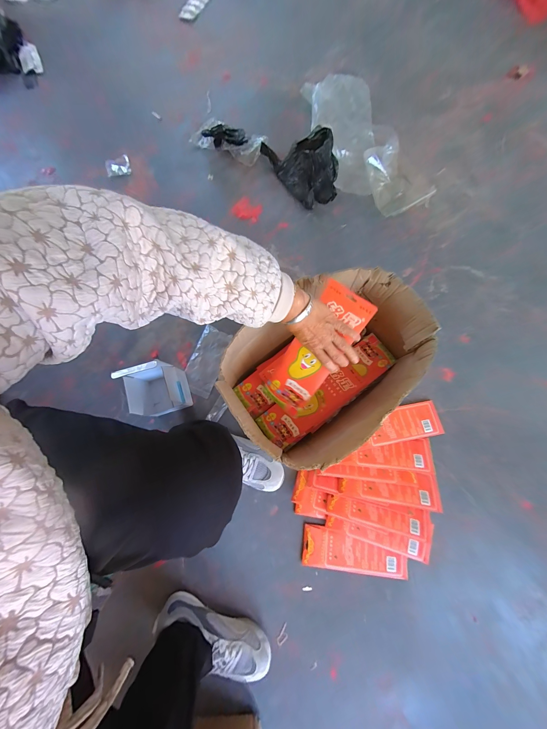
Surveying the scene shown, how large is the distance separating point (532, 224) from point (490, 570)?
1.068 metres

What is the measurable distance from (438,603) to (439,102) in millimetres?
1664

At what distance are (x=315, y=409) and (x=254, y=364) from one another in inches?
7.05

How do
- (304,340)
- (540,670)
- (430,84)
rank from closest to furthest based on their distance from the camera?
1. (304,340)
2. (540,670)
3. (430,84)

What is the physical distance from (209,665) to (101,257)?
0.707 m

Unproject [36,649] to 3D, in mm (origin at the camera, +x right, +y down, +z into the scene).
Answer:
(-127, 153, 135)

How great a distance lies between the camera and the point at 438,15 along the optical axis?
3.695 feet

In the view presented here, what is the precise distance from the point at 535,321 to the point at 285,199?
0.856 m

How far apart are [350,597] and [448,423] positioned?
0.492 meters

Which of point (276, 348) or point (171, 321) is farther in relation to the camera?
point (171, 321)

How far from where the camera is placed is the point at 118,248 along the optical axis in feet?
0.586

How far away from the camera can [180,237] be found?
22.2 centimetres

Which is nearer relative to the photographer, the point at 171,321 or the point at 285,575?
the point at 285,575

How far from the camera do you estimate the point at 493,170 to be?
893mm

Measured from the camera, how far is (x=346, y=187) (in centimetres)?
86.4

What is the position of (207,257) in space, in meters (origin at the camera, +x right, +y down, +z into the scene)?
(-0.061, -0.099, 0.232)

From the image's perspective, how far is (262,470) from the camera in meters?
0.594

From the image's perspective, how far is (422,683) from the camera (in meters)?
0.552

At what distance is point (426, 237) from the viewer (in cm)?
82.1

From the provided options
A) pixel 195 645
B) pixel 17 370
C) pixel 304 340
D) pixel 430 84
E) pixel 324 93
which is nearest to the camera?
pixel 17 370

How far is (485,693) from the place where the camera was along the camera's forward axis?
54.4 centimetres

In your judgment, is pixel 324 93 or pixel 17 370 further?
pixel 324 93

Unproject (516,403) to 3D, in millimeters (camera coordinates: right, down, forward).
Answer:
(679, 109, 706)
